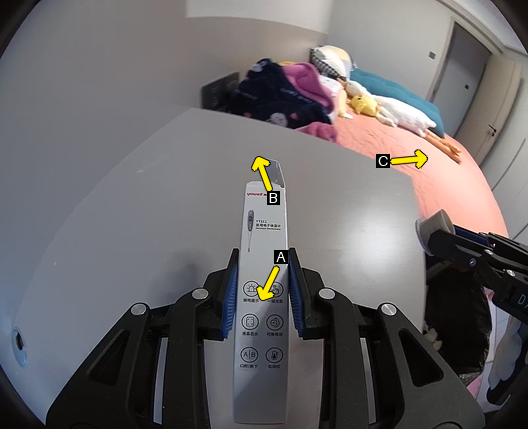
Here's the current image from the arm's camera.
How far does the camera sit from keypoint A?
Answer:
0.093 m
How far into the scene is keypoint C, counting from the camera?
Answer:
0.952 m
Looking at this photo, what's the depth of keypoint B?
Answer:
0.300 m
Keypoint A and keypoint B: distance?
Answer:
0.239 m
